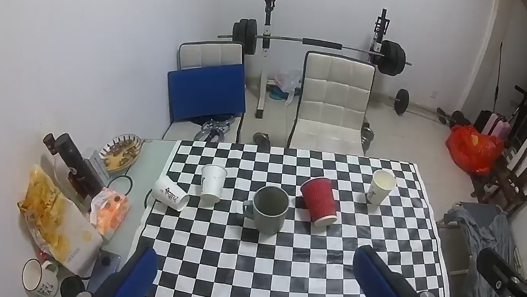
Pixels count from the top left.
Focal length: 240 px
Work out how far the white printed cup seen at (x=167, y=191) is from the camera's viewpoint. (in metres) 0.585 m
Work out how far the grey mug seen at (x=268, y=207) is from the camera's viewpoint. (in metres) 0.573 m
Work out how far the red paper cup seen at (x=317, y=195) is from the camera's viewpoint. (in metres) 0.572 m
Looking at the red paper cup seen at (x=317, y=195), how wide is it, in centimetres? 7.4 cm
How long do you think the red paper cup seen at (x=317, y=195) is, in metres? 0.122 m
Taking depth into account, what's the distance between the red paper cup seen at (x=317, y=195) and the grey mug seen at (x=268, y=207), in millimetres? 126 mm
